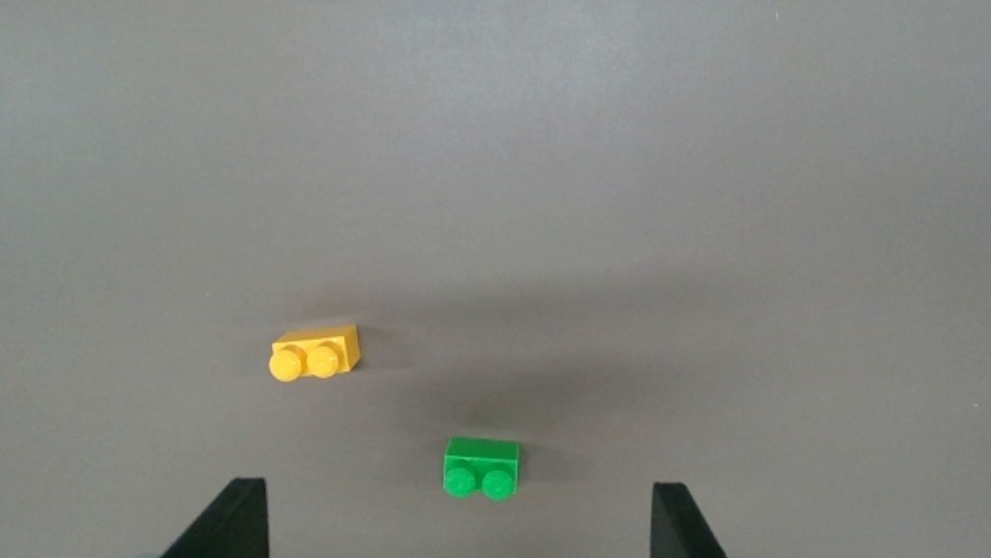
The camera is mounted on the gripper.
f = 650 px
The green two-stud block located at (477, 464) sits 39.9 cm from the gripper's fingertips.
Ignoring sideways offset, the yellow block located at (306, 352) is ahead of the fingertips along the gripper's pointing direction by 36.4 cm.
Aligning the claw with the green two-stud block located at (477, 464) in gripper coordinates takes 1.2 cm left and 15.1 cm down.
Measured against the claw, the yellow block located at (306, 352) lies left.
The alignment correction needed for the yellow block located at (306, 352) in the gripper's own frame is 15.2 cm left and 5.4 cm down.
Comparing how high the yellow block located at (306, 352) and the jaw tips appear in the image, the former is higher.
